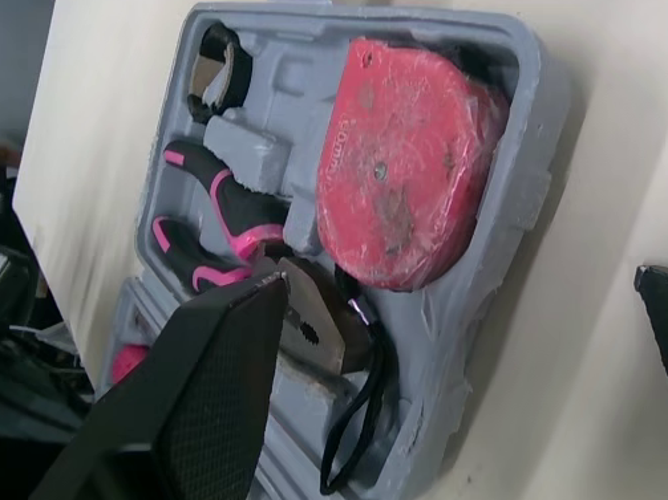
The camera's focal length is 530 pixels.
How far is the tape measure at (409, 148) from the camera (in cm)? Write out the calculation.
Actual size ≈ 5.5 cm
Opposite edges: (371, 285), (436, 54)
Apparent size = √((436 − 371)² + (285 − 54)²) = 240 px
Depth = focal length × actual size ÷ apparent size = 530 × 5.5 ÷ 240 = 12.1 cm
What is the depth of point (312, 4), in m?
0.16
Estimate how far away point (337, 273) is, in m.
0.14
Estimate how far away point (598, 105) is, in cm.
10.6
